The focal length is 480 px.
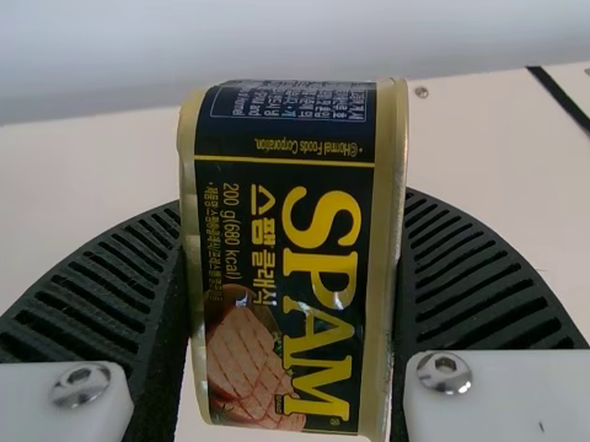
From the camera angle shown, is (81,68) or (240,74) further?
(240,74)

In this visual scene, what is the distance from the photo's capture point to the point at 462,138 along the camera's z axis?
0.44m

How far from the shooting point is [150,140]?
37.8 cm

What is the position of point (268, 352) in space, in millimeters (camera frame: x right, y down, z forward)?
(-6, 29, 110)

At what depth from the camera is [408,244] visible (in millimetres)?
103

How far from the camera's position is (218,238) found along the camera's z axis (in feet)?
0.34

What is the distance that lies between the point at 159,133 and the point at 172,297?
12.12 inches

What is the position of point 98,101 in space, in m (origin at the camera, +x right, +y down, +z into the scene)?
(-0.169, -0.104, 0.420)

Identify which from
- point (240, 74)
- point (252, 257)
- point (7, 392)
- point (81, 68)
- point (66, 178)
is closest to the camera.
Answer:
point (7, 392)

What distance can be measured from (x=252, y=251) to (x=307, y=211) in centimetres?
1.5

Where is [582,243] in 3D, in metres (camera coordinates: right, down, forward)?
(0.244, 0.020, 0.390)

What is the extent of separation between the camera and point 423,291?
0.300 feet

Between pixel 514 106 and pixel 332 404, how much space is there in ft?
1.48

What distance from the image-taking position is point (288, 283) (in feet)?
0.34

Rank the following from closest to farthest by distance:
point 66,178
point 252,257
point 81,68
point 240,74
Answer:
point 252,257 → point 66,178 → point 81,68 → point 240,74

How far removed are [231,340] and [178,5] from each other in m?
0.34

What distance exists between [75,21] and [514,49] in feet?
1.58

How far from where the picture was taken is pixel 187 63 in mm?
420

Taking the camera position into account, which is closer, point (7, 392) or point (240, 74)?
point (7, 392)

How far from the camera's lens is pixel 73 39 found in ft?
1.20

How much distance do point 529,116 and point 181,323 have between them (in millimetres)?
467

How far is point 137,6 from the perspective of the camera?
1.187 ft

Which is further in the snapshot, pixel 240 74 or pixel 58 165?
pixel 240 74
